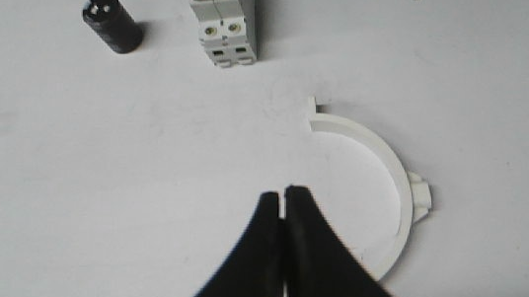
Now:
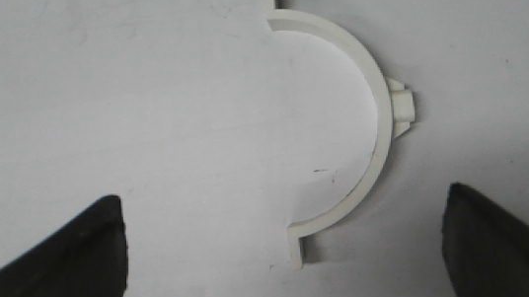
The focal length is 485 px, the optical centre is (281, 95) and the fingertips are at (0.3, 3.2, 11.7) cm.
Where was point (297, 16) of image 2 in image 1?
[334, 119]
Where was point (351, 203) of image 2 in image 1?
[377, 276]
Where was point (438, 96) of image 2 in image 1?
[451, 189]
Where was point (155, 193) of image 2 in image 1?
[206, 262]
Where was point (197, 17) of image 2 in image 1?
[252, 119]
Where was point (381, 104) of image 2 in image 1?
[403, 194]
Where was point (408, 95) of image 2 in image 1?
[425, 185]
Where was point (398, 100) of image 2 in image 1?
[417, 189]
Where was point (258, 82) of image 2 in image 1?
[299, 172]
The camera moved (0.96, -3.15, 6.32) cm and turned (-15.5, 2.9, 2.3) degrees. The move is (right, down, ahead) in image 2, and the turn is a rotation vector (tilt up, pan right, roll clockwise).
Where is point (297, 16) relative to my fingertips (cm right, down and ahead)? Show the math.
Match in image 1: (334, 119)
Lens distortion: small
Without the rotation = (334, 119) rotated by (15.5, -2.9, -2.3) degrees = (308, -16)
Disparity in y = -16 - 16 = -32 px
Pixels from centre = -16 - 95 = -111 px
Depth = (focal length * move down - pixels from centre * move ahead) / disparity = (485 * (-3.15) - (-111) * 6.32) / (-32) = (-1527.75 - (-701.52)) / (-32) = -826.23 / (-32) = 25.8 cm
Right of the camera = (x - centre x) * depth / focal length = (297 - 281) * 25.8 / 485 = 0.9 cm
Down from the camera = (y - centre y) * depth / focal length = (16 - 95) * 25.8 / 485 = -4.2 cm
Offset = (right, down, depth) - fingertips = (0.9, -4.2, 25.8) - (0.3, 3.2, 11.7) = (0.6, -7.4, 14.1) cm
Between the fingers? no
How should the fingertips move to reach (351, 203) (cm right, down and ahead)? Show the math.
Match in image 1: (377, 276)
Lens distortion: small
Without the rotation = (377, 276) rotated by (15.5, -2.9, -2.3) degrees = (351, 133)
Disparity in y = 133 - 203 = -70 px
Pixels from centre = 133 - 95 = 38 px
Depth = (focal length * move down - pixels from centre * move ahead) / disparity = (485 * (-3.15) - 38 * 6.32) / (-70) = (-1527.75 - 240.16) / (-70) = -1767.91 / (-70) = 25.3 cm
Right of the camera = (x - centre x) * depth / focal length = (351 - 281) * 25.3 / 485 = 3.7 cm
Down from the camera = (y - centre y) * depth / focal length = (203 - 95) * 25.3 / 485 = 5.6 cm
Offset = (right, down, depth) - fingertips = (3.7, 5.6, 25.3) - (0.3, 3.2, 11.7) = (3.4, 2.4, 13.6) cm
Between the fingers? no
